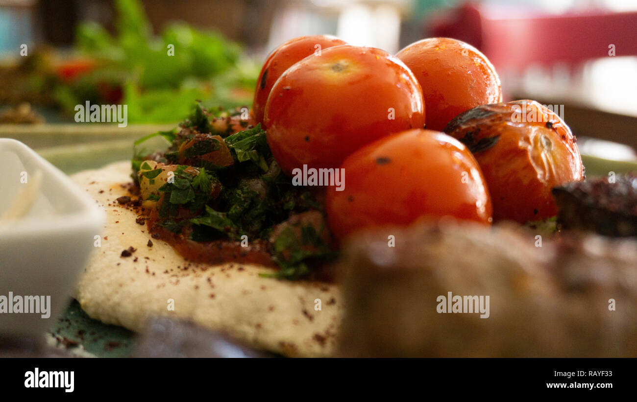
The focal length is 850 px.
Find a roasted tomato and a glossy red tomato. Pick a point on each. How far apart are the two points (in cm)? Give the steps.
Roasted tomato: at (408, 183), depth ≈ 15.8 cm
Glossy red tomato: at (340, 106), depth ≈ 17.3 cm
Difference across the image ≈ 2.0 cm
Depth difference = 17.3 − 15.8 = 1.5 cm
Straight-line distance = √(difference across the image² + depth difference²) = √(2.0² + 1.5²) = 2.5 cm
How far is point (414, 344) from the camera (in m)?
0.133
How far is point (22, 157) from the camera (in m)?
0.178
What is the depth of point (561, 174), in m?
0.183
